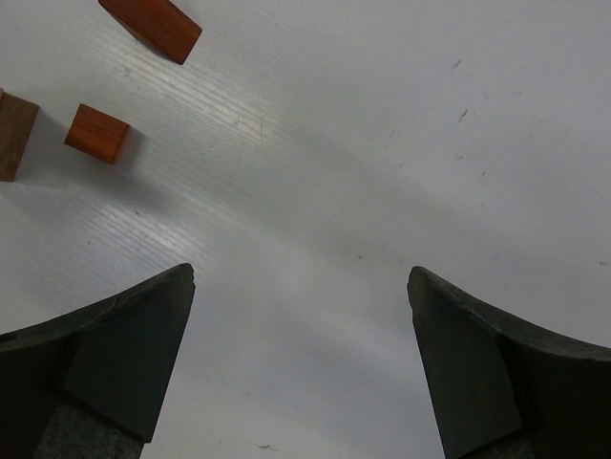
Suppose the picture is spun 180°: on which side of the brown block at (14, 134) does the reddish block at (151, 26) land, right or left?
Left
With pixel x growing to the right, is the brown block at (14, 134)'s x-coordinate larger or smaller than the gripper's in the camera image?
Smaller
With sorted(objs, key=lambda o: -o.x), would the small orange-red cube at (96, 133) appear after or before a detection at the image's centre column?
After
